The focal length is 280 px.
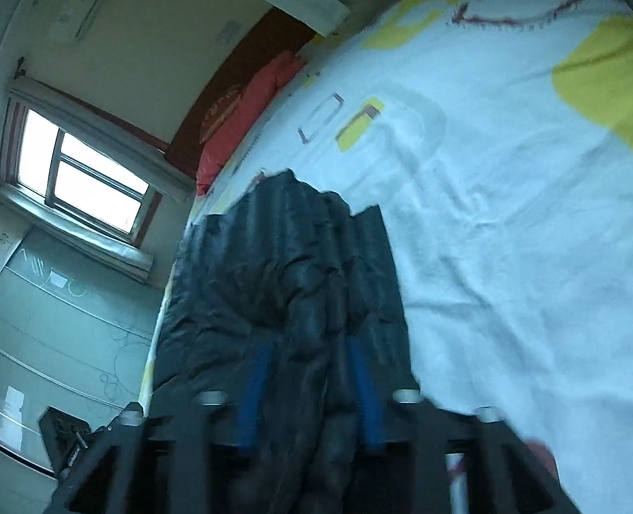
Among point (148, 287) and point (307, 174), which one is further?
point (148, 287)

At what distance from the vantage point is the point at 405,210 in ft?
0.651

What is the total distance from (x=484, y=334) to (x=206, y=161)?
1500mm

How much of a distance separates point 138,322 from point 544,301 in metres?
2.695

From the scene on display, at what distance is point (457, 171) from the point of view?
0.169 m

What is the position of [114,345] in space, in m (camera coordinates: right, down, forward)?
(-1.698, 0.709, 1.797)

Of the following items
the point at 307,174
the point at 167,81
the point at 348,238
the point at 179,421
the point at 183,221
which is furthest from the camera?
the point at 183,221

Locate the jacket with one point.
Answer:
[297, 279]

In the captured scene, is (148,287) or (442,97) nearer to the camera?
(442,97)

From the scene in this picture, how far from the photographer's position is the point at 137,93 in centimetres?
137.1

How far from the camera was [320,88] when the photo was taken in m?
0.578

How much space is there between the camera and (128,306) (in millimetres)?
2117

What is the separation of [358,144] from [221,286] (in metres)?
0.236

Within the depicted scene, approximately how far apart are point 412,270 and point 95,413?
2344 millimetres

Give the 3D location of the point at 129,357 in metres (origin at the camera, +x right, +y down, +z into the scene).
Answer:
(-1.573, 0.816, 1.838)

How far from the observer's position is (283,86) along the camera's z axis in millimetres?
1071

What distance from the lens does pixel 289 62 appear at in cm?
106.9

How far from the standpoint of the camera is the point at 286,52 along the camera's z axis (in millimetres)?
1126
